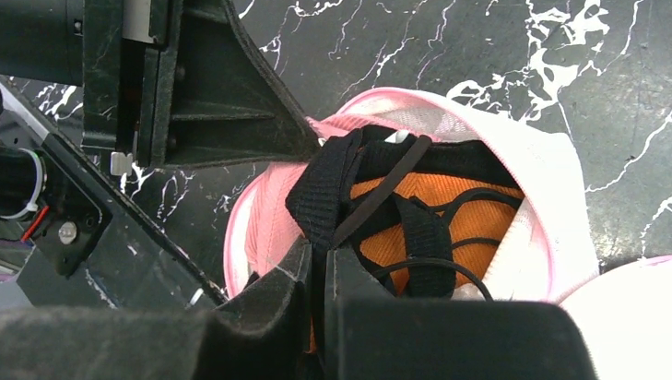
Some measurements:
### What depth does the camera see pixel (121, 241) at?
336mm.

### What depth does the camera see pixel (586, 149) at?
219mm.

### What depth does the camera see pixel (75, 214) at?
351mm.

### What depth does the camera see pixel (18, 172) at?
341mm.

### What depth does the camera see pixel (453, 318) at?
32mm.

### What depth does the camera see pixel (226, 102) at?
169mm.

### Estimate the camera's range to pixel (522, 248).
152mm.

